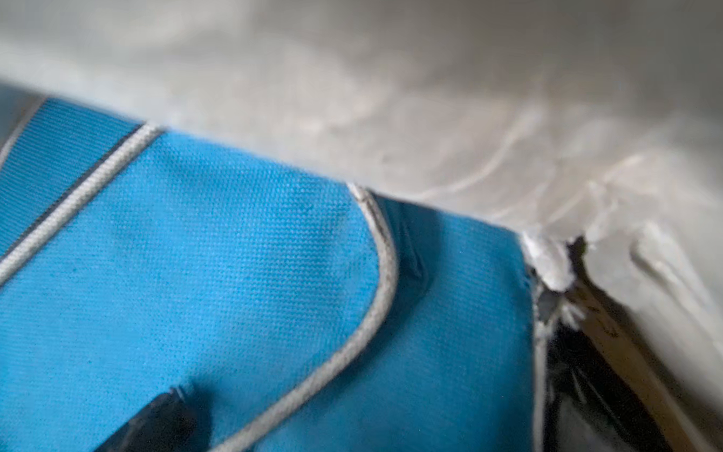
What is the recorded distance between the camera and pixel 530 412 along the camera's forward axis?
0.086 metres

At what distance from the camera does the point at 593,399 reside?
0.085 m

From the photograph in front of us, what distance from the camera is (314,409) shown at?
89 millimetres

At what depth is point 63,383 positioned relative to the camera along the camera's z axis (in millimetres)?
111

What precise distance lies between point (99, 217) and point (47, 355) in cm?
4.2

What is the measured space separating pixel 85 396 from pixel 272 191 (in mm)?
82

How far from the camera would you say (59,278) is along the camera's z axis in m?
0.111

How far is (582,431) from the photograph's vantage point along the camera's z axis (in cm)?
8.2

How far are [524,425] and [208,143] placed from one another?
0.333 ft

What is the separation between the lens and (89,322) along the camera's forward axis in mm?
108

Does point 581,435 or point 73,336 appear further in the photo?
point 73,336

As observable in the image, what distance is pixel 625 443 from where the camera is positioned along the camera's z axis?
0.078 metres

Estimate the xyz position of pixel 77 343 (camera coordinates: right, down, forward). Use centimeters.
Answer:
(-8.4, 3.2, 10.9)

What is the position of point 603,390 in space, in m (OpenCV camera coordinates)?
(0.053, 0.033, 0.083)

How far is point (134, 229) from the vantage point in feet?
0.338

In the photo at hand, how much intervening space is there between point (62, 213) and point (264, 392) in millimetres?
81

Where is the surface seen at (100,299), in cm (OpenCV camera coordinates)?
(-7.6, 2.0, 10.7)

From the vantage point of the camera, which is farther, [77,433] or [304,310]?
[77,433]

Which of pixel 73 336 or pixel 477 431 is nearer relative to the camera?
pixel 477 431

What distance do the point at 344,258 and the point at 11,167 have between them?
123 millimetres
